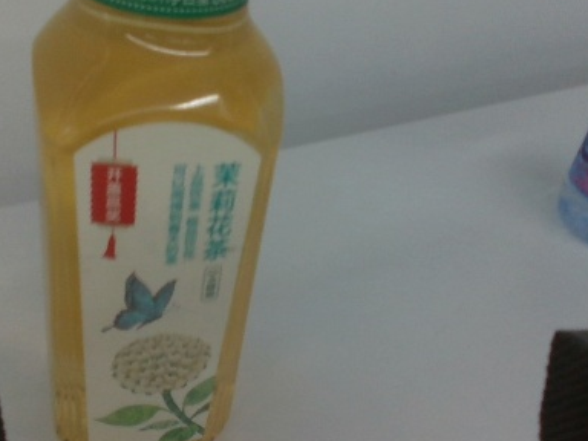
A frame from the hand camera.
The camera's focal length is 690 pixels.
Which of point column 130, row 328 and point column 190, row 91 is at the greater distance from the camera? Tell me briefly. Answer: My answer is point column 130, row 328.
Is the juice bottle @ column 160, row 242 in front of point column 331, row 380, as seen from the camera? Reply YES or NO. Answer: YES
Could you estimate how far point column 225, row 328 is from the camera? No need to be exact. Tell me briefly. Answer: About 8 in from the camera.
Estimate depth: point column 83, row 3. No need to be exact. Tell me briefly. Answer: I'd say 6 in.
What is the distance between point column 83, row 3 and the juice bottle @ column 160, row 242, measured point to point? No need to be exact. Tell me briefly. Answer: My estimate is 2 in.
